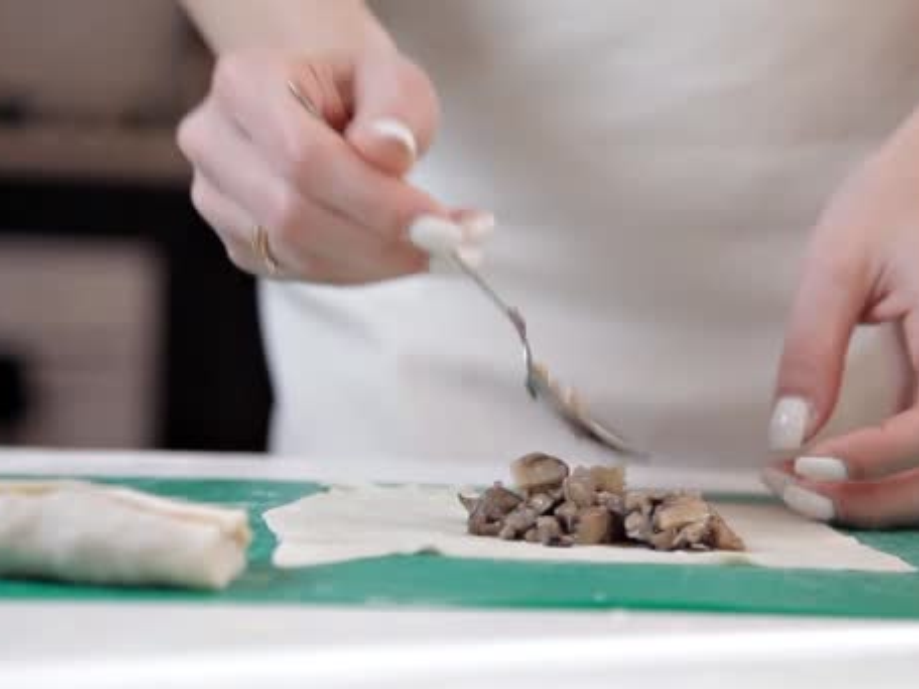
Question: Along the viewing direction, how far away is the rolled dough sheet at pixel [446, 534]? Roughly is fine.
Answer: 67 centimetres

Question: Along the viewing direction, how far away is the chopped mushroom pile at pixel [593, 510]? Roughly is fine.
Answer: 67 centimetres

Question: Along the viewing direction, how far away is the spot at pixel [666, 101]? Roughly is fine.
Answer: 93 centimetres

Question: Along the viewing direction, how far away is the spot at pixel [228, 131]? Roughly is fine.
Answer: 73 centimetres

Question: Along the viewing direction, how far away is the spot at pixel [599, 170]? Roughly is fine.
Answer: 94 centimetres

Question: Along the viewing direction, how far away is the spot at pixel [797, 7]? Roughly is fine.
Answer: 93 centimetres

